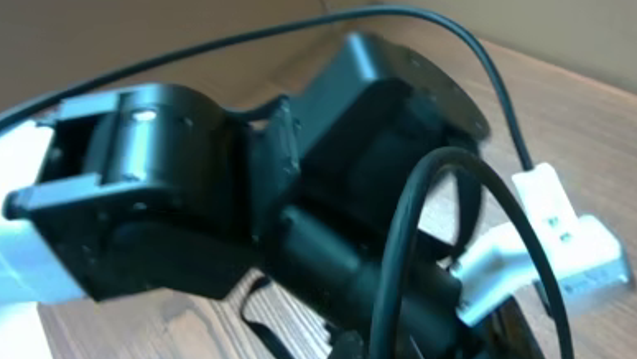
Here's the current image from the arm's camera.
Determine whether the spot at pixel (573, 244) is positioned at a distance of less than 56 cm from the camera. yes
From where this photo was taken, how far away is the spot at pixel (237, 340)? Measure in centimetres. 65.9 cm
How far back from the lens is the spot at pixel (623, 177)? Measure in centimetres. 60.1 cm
